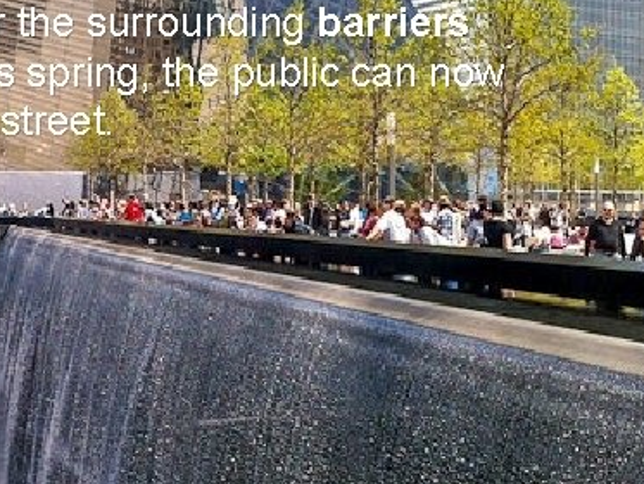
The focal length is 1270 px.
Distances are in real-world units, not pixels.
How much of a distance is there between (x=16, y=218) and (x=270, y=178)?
48.5m

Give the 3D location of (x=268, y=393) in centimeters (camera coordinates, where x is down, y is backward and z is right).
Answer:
(63, -535, -23)

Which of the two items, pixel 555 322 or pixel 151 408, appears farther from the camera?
pixel 151 408

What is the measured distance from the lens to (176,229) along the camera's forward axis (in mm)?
15514

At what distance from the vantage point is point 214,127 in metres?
52.1

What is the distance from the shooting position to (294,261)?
12251 millimetres

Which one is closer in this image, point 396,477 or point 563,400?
point 563,400

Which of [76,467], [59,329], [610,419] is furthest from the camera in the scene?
[59,329]

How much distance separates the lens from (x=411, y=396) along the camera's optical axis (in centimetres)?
397

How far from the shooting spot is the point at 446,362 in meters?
3.86

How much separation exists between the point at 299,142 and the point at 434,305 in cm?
4179

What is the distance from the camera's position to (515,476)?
317cm

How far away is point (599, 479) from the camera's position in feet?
9.21

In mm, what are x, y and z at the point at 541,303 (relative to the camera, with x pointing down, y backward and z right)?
(322, -6786, 1157)

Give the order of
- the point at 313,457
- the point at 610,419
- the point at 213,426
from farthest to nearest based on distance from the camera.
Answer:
the point at 213,426 > the point at 313,457 > the point at 610,419

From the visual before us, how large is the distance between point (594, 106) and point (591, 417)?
1914 inches

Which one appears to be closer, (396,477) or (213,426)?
(396,477)

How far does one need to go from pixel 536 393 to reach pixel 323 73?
39.6 metres

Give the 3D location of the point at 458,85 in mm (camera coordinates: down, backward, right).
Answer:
(-4641, -37671, 4045)

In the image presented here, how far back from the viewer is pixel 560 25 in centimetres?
3079

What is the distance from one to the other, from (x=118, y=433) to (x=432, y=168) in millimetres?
37542

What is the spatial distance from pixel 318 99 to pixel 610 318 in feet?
134

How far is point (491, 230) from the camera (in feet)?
57.1
